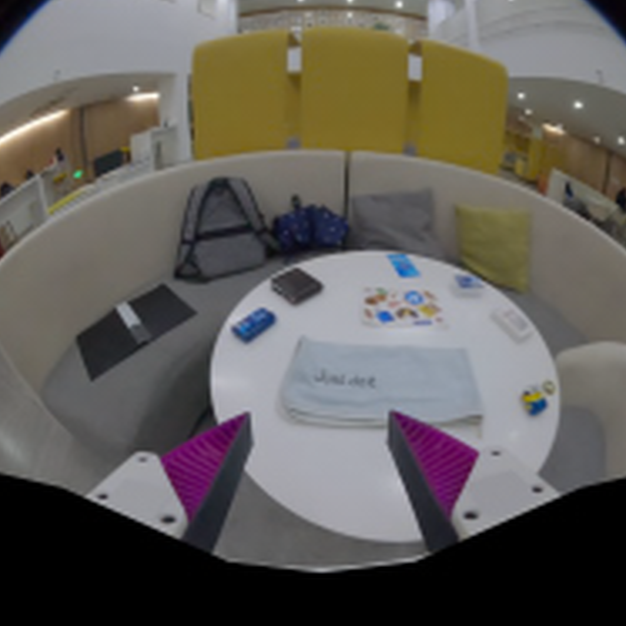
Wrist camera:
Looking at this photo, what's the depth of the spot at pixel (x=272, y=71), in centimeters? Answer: approx. 109cm
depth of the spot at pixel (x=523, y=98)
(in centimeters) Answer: approx. 439cm
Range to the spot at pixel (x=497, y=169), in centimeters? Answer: approx. 134cm
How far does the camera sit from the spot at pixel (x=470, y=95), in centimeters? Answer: approx. 108cm
